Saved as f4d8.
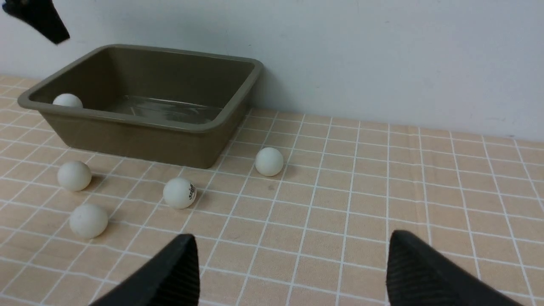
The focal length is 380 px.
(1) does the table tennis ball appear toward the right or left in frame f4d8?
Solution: Left
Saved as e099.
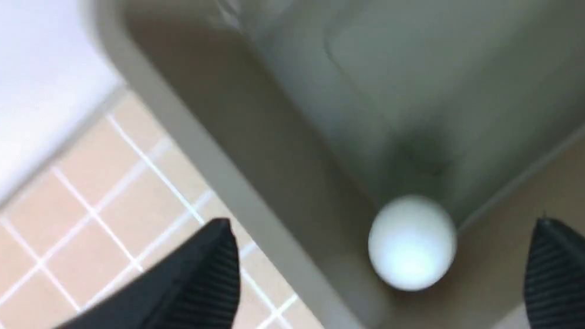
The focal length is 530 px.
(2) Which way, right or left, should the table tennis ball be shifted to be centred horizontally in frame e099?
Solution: Left
